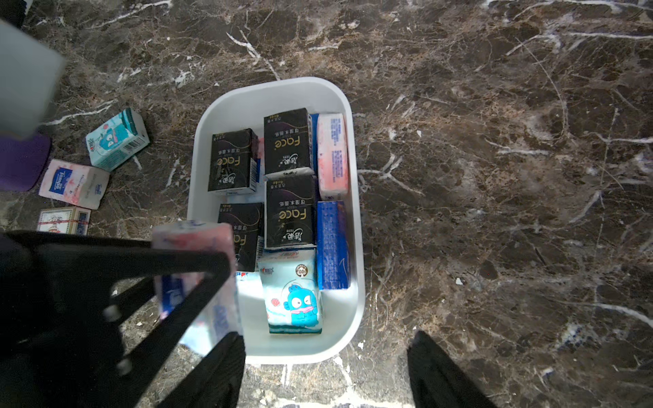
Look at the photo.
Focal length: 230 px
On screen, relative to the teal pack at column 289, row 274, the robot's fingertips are lower.
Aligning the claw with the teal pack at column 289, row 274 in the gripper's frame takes 3 centimeters left and 5 centimeters down.
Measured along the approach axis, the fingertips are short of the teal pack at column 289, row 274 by 10 centimeters.
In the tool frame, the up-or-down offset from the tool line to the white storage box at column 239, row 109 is 7 centimeters up.
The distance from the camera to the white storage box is 25 centimeters.
